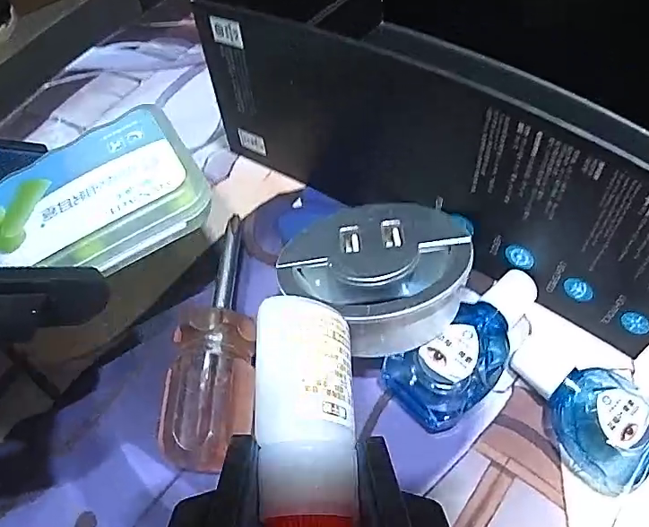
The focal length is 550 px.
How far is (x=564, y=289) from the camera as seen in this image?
16.2 cm

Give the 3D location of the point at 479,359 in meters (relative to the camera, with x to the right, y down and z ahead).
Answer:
(0.044, 0.027, 0.150)

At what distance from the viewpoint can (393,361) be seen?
0.517 feet

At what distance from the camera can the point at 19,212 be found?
0.15 metres

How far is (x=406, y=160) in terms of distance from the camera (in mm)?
166

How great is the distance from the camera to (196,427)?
0.451ft

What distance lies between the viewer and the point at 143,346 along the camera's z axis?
0.582 feet

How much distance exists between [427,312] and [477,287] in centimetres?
4.2

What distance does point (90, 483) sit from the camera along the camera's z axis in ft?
0.50

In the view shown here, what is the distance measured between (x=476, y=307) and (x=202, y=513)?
0.10 m

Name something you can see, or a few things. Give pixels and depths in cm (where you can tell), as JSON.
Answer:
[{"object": "round silver socket", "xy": [375, 258], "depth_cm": 16.0}, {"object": "clear orange handle", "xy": [204, 388]}]

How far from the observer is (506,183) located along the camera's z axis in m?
0.15

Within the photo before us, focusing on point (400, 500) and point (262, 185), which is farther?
point (262, 185)

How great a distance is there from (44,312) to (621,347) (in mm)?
175

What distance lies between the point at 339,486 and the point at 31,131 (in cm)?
23.9

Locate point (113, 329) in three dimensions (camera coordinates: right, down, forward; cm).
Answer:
(-7.4, 2.2, 18.2)

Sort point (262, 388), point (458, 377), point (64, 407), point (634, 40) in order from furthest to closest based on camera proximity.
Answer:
point (634, 40)
point (64, 407)
point (458, 377)
point (262, 388)

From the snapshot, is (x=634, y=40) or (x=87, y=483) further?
(x=634, y=40)
